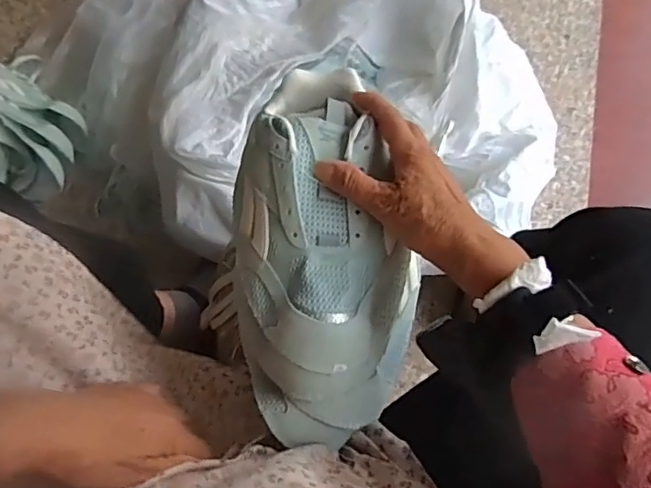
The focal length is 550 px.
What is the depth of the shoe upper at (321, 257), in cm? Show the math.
Opposite edges: (282, 81), (367, 425)
Actual span ≈ 27.3 cm
Apparent span = sqrt((367 - 282)^2 + (425 - 81)^2) = 354 px
Distance = focal length * actual span / apparent span = 550 * 27.3 / 354 = 42.4 cm
